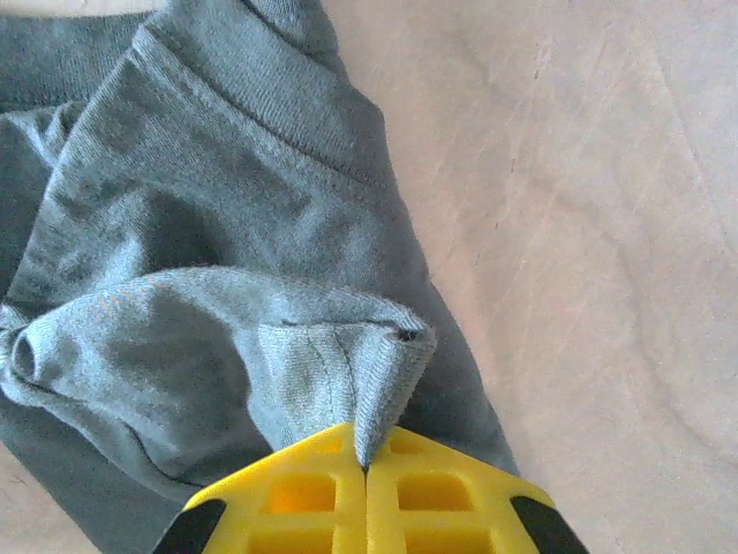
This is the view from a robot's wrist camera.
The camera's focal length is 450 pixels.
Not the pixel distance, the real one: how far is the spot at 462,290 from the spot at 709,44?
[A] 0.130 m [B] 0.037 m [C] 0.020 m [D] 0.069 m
[A]
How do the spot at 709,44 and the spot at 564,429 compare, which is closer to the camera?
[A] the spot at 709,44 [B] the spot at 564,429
[A]
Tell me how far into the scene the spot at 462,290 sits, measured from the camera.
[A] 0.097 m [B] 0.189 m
[B]
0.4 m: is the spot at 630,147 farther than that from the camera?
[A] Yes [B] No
[B]
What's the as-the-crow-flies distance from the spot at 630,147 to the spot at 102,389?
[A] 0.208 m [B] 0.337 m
[A]
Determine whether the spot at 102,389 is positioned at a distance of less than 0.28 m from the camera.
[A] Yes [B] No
[A]
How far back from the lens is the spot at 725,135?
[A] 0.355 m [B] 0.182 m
[B]
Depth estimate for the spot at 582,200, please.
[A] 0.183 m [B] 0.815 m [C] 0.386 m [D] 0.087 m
[A]
